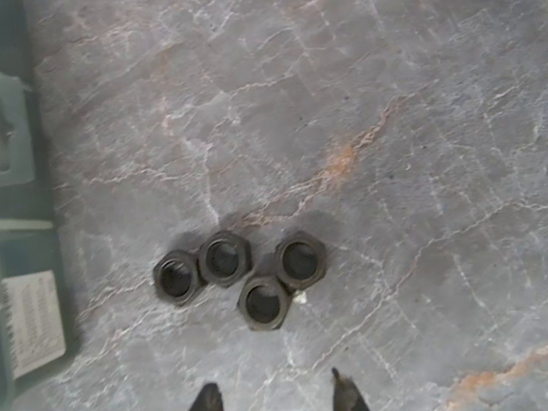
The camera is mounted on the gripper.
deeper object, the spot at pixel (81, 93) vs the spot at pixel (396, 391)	The spot at pixel (81, 93).
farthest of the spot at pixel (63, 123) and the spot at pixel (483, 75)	The spot at pixel (63, 123).
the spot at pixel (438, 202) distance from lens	6.3 inches.
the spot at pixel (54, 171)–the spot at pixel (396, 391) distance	7.3 inches.
